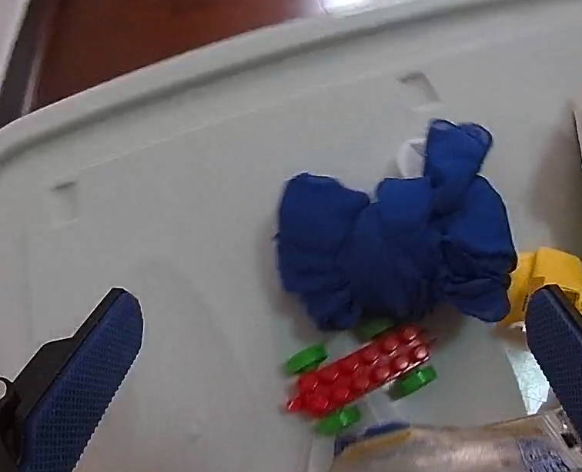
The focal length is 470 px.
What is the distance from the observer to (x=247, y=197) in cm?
24.6

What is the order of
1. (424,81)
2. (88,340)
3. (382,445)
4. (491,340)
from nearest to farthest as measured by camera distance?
(88,340) → (382,445) → (491,340) → (424,81)

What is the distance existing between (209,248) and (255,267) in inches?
1.02

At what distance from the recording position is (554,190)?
22.8 cm

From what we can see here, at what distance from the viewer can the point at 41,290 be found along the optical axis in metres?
0.235

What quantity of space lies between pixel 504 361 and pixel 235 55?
23.2 centimetres

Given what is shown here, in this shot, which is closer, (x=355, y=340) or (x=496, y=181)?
(x=355, y=340)

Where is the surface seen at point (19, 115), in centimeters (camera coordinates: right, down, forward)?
(-51.0, -20.1, 75.7)

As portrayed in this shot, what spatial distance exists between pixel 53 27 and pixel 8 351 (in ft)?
2.995

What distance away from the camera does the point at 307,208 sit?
0.181 meters

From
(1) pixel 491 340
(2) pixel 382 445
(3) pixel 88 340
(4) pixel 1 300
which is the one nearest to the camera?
(3) pixel 88 340

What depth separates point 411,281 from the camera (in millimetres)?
173

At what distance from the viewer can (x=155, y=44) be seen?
0.825 metres

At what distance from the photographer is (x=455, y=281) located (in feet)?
0.578

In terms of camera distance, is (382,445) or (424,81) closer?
(382,445)

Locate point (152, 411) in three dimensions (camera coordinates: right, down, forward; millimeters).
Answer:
(-65, 84, 206)

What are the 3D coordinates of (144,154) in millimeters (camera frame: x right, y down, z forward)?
(-86, -45, 264)

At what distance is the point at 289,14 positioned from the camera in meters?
0.819

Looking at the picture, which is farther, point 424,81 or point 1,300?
point 424,81

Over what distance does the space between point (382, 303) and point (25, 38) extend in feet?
3.084

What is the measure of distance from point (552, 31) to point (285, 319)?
26.4 cm

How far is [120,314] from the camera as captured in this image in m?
0.102

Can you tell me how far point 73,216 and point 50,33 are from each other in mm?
847
